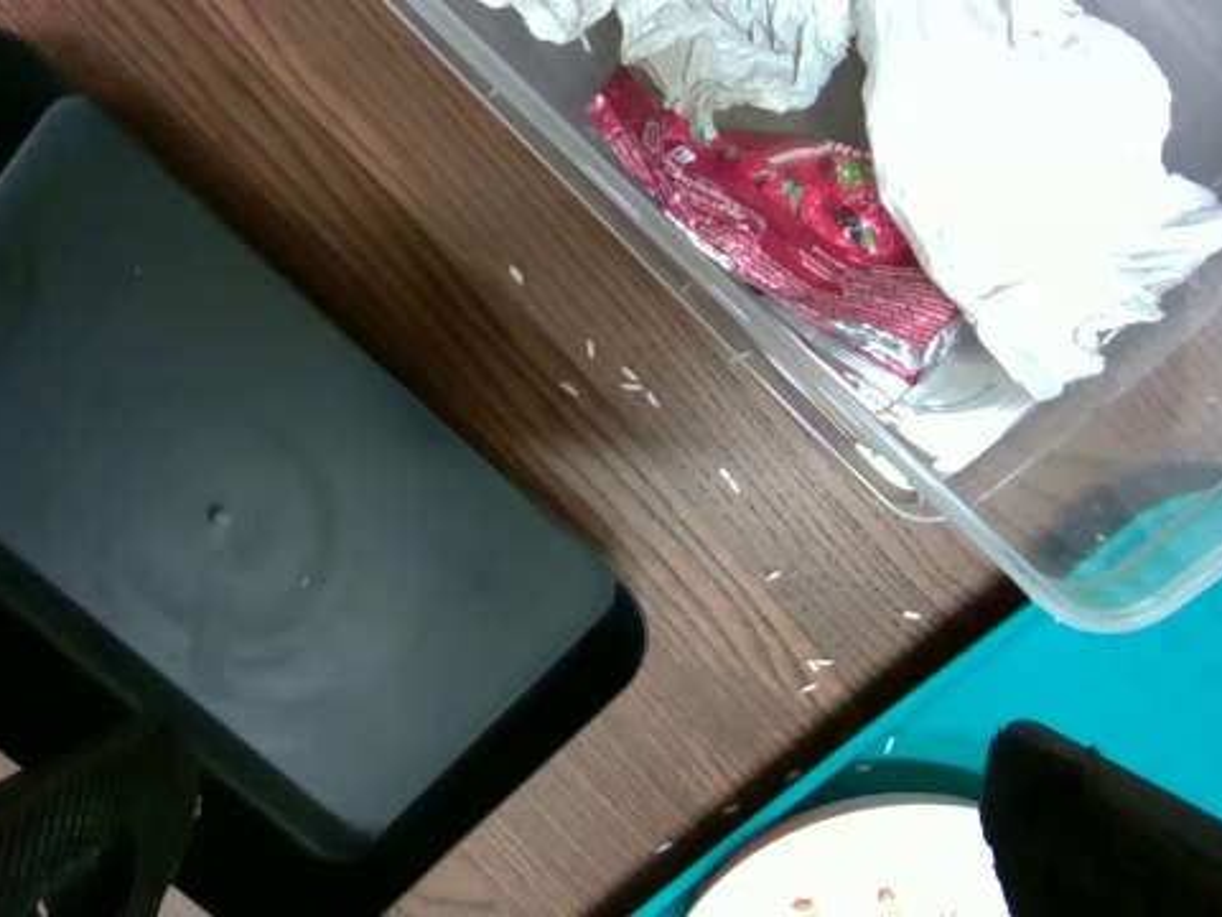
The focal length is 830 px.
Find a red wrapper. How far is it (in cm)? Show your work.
Pixel: (770, 199)
Opposite edges: (611, 78), (955, 324)
Span in the image = √((955 − 611)² + (324 − 78)²) = 423 px
Actual span ≈ 12.1 cm
Depth = focal length × actual span ÷ span in the image = 830 × 12.1 ÷ 423 = 23.7 cm
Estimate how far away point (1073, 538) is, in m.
0.280
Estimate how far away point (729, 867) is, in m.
0.307
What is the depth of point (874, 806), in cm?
29.6
